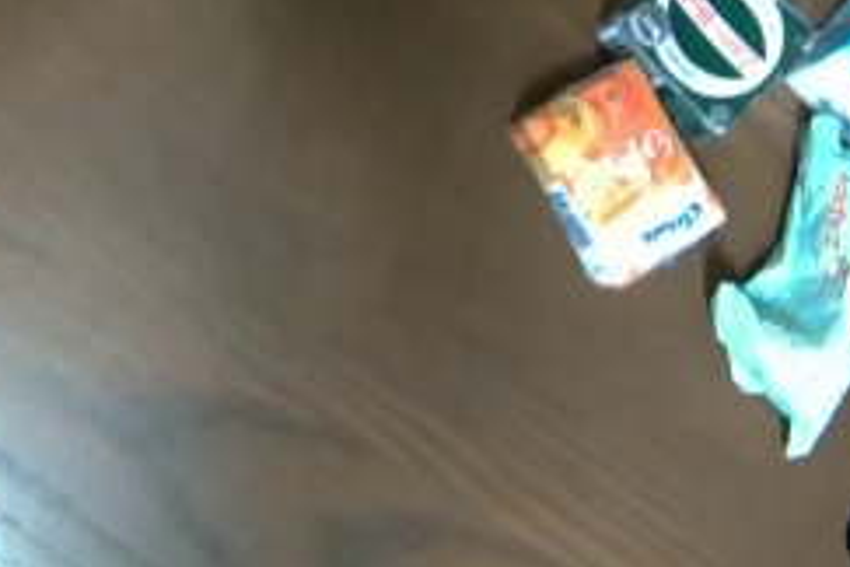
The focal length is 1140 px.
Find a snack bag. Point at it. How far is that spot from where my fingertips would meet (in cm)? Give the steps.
Where the fingertips would meet: pixel (283, 519), depth ≈ 9.5 cm
Snack bag: pixel (603, 148), depth ≈ 43.0 cm
Ahead = object depth - fingertip depth = 43.0 - 9.5 = 33.5 cm
Right of the fingertips ≈ 11.8 cm
Down from the fingertips ≈ -2.2 cm
Distance = sqrt(ahead^2 + right^2 + down^2) = sqrt(33.5^2 + 11.8^2 + (-2.2)^2) = 35.6 cm
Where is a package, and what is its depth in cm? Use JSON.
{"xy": [802, 320], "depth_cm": 44.1}
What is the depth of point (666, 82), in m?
0.449
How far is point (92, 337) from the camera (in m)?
0.424
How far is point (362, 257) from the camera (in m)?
0.443
